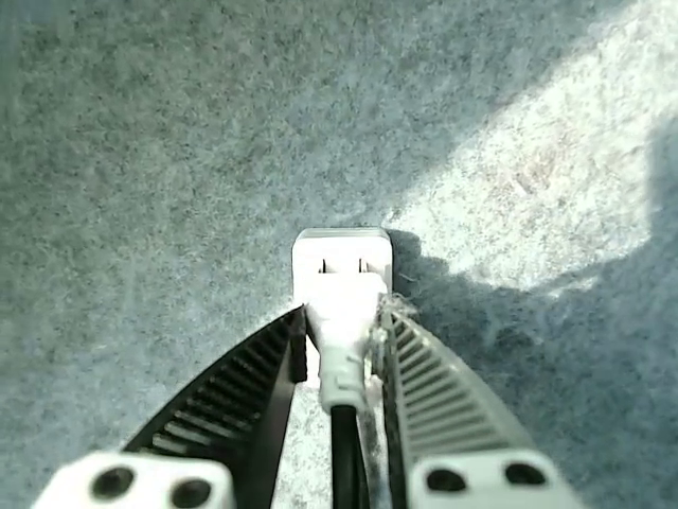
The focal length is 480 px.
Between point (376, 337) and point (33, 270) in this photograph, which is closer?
point (376, 337)

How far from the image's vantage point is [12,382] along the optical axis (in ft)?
0.522

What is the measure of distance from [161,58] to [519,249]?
107 mm

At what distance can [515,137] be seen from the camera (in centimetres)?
12.2

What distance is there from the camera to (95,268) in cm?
14.3

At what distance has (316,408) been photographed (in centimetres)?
15.5

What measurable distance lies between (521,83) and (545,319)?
0.217 feet

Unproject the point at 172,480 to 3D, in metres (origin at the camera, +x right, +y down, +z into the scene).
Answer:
(-0.025, 0.033, 0.071)

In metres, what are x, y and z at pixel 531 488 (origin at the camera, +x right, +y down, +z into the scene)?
(0.028, 0.034, 0.070)

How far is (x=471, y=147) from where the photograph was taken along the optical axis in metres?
0.124

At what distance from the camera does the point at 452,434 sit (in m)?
0.081

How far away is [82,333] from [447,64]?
133 millimetres

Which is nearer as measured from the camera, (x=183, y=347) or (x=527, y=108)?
(x=527, y=108)

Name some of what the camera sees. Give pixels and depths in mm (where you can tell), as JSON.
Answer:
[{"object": "white plug", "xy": [342, 302], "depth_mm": 126}, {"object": "socket block", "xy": [342, 246], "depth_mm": 130}, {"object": "black cord", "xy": [342, 456]}]

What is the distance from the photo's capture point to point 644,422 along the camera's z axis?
150mm

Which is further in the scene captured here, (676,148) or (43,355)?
(43,355)

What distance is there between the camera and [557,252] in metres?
0.132

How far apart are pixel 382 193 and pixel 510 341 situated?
59 mm
